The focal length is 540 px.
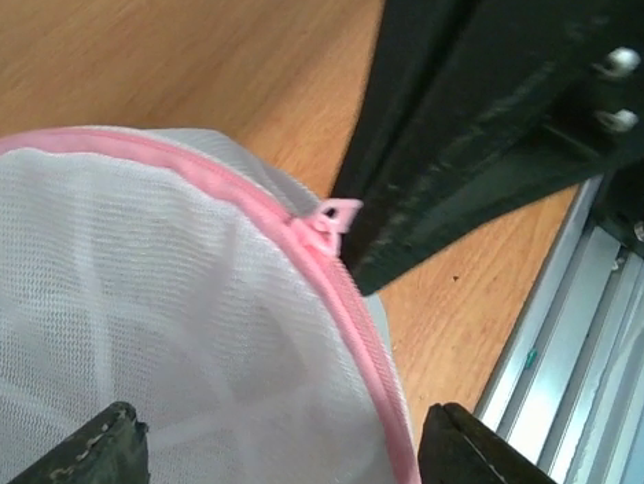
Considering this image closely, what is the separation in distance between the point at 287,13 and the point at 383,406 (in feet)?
1.051

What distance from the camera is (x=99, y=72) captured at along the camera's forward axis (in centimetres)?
30.6

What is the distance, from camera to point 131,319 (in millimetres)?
133

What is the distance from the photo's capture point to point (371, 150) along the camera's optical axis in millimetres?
108

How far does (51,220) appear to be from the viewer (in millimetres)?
134

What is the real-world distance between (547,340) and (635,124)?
0.822ft

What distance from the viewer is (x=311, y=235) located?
11.3 cm

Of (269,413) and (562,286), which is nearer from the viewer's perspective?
(269,413)

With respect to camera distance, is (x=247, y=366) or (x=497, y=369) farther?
(x=497, y=369)

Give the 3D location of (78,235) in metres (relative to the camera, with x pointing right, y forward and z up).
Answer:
(-0.062, 0.133, 0.002)

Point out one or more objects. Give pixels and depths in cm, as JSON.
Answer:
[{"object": "laundry bag", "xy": [94, 329], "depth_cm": 13.7}, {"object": "bench", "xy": [52, 26], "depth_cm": 30.7}]

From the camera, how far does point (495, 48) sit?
92 millimetres

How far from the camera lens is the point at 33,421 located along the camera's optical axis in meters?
0.145

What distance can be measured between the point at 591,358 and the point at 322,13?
28.8 cm

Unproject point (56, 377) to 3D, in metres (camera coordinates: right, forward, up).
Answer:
(-0.073, 0.142, -0.037)

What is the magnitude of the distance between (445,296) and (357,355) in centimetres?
22.7

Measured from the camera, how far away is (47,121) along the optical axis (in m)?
0.285

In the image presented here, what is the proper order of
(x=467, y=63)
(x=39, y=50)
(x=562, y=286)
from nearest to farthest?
(x=467, y=63) < (x=39, y=50) < (x=562, y=286)
